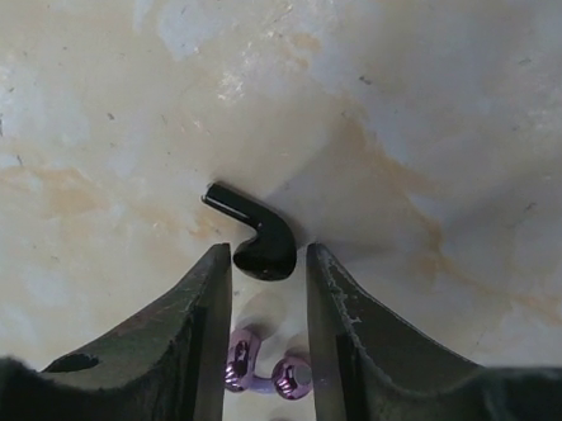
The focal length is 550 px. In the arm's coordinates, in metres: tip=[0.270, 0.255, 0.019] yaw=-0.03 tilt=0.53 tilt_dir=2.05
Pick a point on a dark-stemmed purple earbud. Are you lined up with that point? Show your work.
Dark-stemmed purple earbud: at (289, 381)
Going straight down, the gripper lands at: (271, 251)
Gap right in the image ≈ 0.006 m
Gap up in the image ≈ -0.042 m
Image right, in the arm's axes = (cos(yaw), sin(yaw)) = (cos(-0.03), sin(-0.03)) = (1.000, -0.030)
Image up, in the arm's axes = (-sin(yaw), cos(yaw)) = (0.030, 1.000)
Move = gap right × image right + gap up × image up = 0.006 × (1.000, -0.030) + (-0.042) × (0.030, 1.000) = (0.005, -0.042) m
New position = tip + move = (0.270, 0.255) + (0.005, -0.042) = (0.275, 0.213) m
Length of the move = √(0.005² + (-0.042)²) = 0.042 m
Lined up (within 0.02 m)? 0.042 ≥ 0.02, so no
